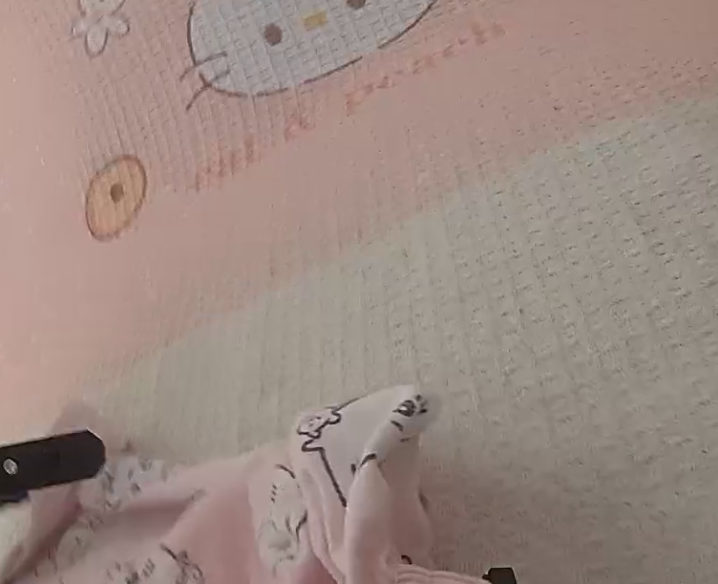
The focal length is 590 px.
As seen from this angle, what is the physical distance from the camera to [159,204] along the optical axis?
39.2 centimetres

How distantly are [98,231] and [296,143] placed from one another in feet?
0.598

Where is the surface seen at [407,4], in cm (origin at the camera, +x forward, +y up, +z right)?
(35.4, 19.2, 2.5)

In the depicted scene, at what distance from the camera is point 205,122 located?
15.30 inches

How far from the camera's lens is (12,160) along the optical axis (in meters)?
0.449

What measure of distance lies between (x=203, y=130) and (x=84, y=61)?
0.136 meters

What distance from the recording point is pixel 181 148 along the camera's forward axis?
0.394 metres

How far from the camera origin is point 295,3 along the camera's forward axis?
36.9 cm

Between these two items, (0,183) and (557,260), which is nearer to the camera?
(557,260)

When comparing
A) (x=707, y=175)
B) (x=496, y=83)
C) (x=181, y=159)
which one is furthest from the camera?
(x=181, y=159)

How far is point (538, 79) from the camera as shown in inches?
10.65

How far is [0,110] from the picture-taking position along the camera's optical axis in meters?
0.432

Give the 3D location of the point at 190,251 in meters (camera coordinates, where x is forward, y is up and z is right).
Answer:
(0.353, 0.027, -0.104)

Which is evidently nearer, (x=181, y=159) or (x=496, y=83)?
(x=496, y=83)

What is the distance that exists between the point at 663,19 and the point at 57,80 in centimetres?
42.8

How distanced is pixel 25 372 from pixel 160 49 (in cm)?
27.6

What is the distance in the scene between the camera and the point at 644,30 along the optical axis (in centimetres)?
25.3

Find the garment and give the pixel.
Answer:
(172, 572)
